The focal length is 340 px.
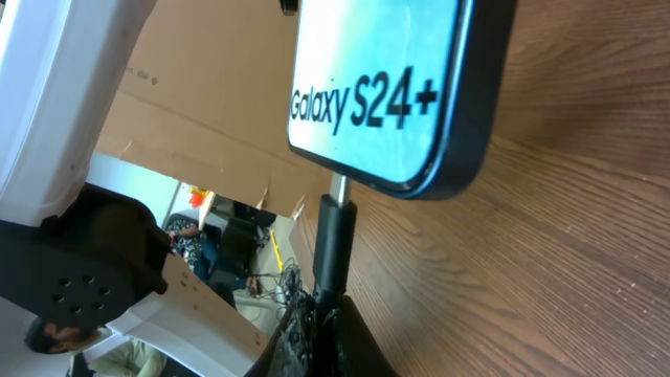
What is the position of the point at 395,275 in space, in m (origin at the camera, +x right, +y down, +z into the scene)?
(0.095, 0.133, 0.507)

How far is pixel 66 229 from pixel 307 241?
62.6cm

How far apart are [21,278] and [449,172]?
276 millimetres

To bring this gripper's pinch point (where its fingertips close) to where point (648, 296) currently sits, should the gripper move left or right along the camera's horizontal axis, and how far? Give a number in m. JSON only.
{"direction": "right", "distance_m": 0.238}

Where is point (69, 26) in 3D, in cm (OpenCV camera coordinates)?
(-14.1, -8.6, 18.1)

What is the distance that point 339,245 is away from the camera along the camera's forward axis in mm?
85

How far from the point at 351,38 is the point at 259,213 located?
361.9 cm

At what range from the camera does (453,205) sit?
45.5cm

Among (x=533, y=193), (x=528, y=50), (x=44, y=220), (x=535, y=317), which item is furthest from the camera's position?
(x=528, y=50)

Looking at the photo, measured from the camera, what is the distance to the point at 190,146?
0.791 m

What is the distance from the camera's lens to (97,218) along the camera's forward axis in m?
0.247

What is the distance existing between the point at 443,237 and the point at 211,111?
590mm

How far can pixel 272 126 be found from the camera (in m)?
0.848

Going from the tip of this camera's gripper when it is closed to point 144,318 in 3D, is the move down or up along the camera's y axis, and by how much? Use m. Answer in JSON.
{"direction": "down", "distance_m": 0.066}

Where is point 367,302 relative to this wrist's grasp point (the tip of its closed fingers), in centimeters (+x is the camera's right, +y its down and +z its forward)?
(5.8, 15.0, 44.9)

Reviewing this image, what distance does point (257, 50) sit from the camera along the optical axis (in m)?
0.769

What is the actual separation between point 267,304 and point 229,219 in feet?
3.572

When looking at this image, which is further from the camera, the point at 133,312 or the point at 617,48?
the point at 617,48

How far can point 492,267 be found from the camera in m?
0.374

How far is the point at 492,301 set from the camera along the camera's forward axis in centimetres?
35.9

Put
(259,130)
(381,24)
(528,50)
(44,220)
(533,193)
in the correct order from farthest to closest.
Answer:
(259,130)
(528,50)
(533,193)
(44,220)
(381,24)

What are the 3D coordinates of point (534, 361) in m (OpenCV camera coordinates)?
(0.183, 0.158, 0.304)

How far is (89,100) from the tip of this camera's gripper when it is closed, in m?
0.195

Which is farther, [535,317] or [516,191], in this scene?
[516,191]

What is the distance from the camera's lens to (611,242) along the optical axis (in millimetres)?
283

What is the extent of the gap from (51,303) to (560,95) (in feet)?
1.623

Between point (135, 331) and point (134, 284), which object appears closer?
point (134, 284)
